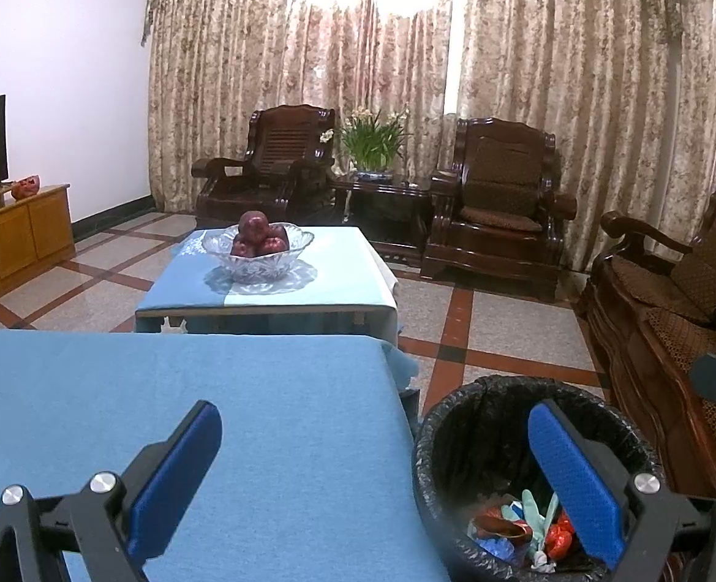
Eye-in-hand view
<question>please estimate depth for point (163, 224)
a) 5.6 m b) 3.2 m</question>
<answer>b)</answer>
<question>Would you say point (302, 57) or point (107, 266) is farther from the camera?
a) point (107, 266) b) point (302, 57)</question>
<answer>b)</answer>
<question>does point (275, 80) sit closer to the lens than point (561, 112) does
a) Yes b) No</question>
<answer>b)</answer>
